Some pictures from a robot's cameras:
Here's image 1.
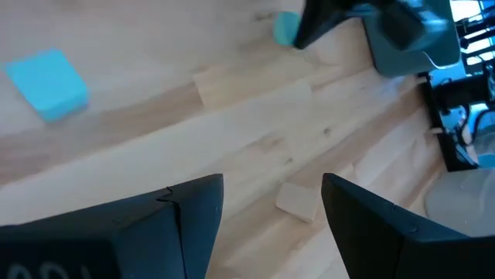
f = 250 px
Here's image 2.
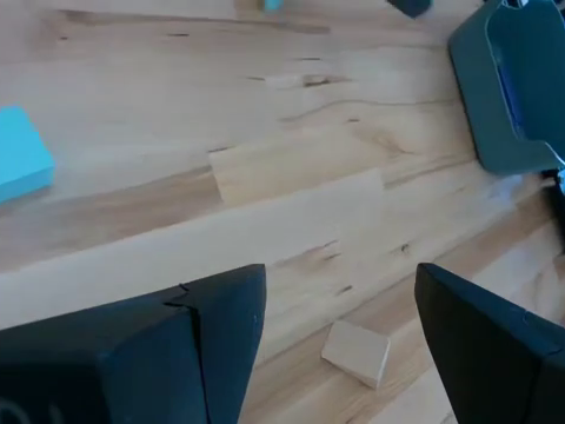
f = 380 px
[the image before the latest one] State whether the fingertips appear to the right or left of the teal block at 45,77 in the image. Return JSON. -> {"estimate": "right"}
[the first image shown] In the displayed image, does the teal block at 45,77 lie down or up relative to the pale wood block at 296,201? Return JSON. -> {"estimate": "up"}
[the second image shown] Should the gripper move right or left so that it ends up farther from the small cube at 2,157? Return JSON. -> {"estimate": "right"}
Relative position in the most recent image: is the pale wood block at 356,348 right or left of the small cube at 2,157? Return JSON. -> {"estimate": "right"}
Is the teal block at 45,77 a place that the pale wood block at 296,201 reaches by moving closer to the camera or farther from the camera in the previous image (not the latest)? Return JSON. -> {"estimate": "closer"}
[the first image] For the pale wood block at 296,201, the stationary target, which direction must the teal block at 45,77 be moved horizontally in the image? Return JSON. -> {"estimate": "right"}
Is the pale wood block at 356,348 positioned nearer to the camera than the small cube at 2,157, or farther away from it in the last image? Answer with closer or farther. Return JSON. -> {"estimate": "farther"}
